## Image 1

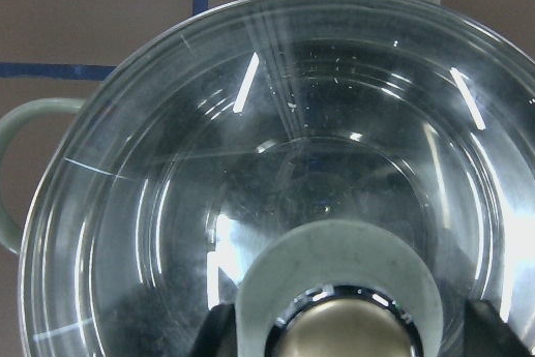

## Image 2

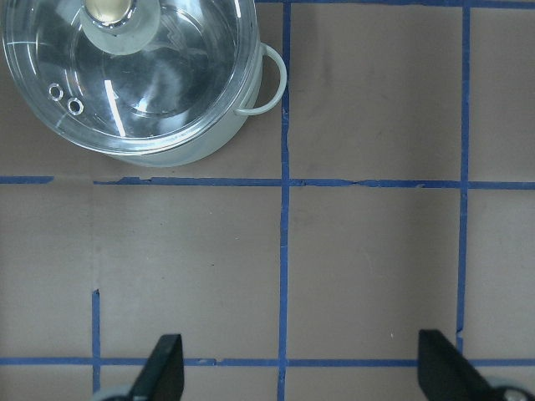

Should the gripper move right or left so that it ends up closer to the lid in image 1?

Right

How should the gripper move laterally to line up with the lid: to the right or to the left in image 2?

Left

